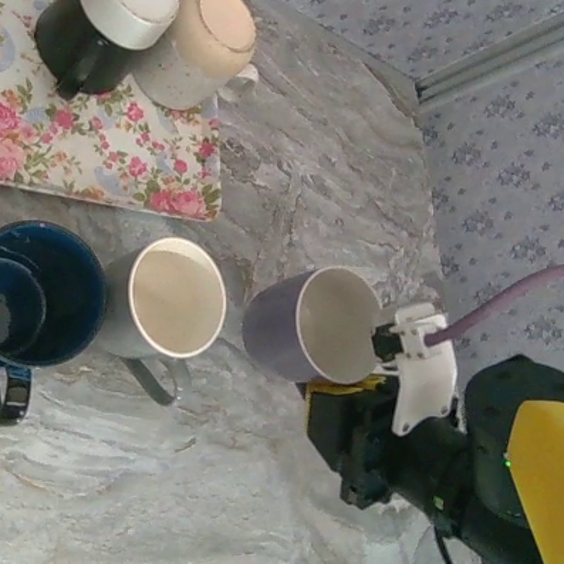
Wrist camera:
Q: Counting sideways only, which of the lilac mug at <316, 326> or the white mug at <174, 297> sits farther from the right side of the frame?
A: The white mug.
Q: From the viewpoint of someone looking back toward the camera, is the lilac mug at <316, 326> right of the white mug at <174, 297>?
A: No.
